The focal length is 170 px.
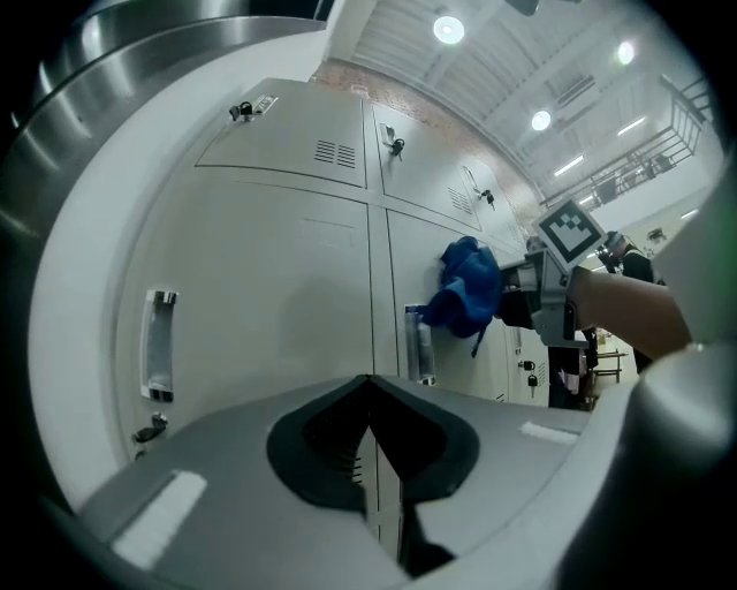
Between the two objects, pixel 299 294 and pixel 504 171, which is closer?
pixel 299 294

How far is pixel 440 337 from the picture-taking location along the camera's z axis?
0.739ft

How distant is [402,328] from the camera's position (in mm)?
204

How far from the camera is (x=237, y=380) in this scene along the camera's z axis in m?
0.125

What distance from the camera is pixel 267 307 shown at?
0.504ft

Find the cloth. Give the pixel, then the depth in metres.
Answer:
(468,287), 0.197 metres

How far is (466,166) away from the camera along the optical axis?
46.6cm

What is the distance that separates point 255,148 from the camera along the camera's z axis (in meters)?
0.190

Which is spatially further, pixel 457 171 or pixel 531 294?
pixel 457 171

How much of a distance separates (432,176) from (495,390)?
456mm

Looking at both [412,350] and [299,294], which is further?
[412,350]

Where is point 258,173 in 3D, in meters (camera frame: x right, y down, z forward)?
(-0.150, -0.163, 0.183)

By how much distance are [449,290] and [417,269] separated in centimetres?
6.3

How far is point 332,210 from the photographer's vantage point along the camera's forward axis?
0.210 meters

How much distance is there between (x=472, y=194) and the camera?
40.3 centimetres

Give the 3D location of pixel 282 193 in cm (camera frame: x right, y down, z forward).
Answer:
(-11.1, -12.8, 18.9)

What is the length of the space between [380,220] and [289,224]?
0.403 ft

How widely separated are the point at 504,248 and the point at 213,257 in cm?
59.0
